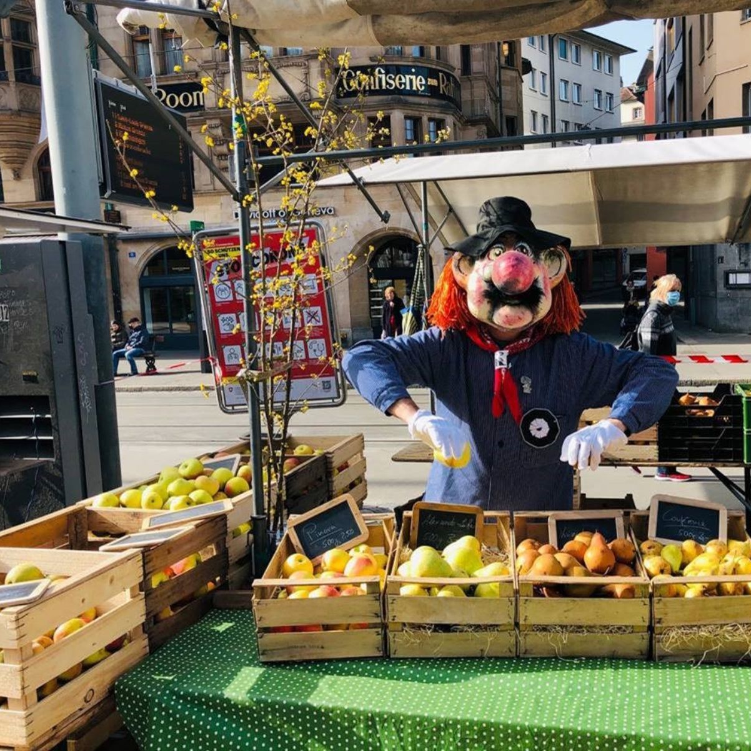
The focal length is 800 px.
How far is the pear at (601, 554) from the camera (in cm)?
246.3
